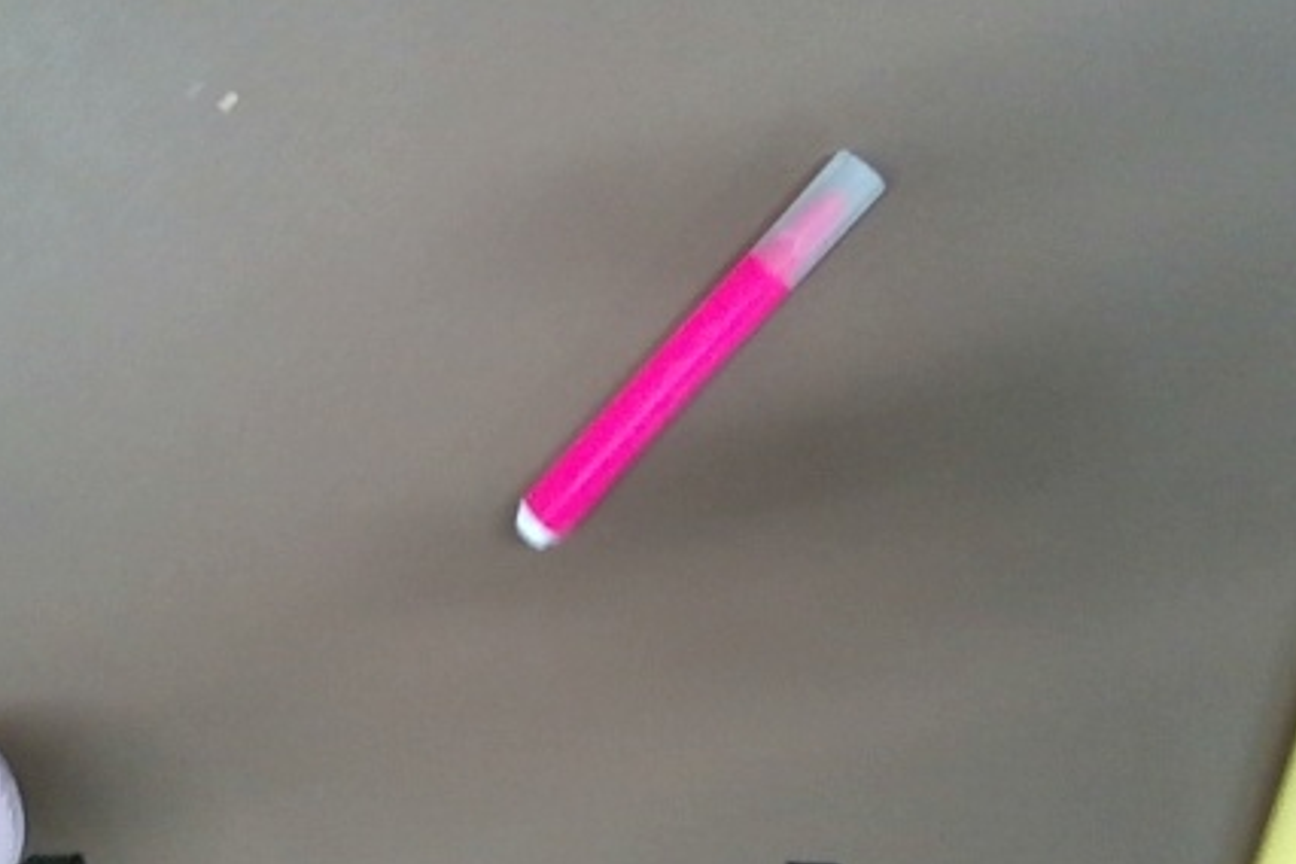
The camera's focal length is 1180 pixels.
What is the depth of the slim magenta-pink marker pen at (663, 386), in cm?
31.8
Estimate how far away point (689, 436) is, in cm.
33.4
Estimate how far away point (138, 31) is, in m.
0.301
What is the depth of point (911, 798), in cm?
36.8
